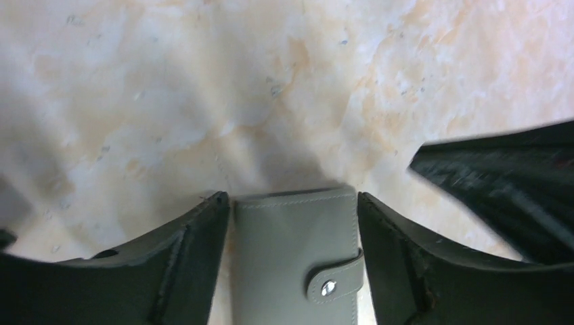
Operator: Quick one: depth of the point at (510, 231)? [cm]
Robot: 12.7 cm or so.
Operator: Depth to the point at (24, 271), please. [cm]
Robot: That's 4.0 cm.
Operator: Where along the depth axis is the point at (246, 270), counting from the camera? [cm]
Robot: About 14.8 cm from the camera.
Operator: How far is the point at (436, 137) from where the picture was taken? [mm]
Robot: Depth: 231 mm.
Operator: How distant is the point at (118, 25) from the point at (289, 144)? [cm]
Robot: roughly 10.1 cm
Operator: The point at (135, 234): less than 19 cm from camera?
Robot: Yes.
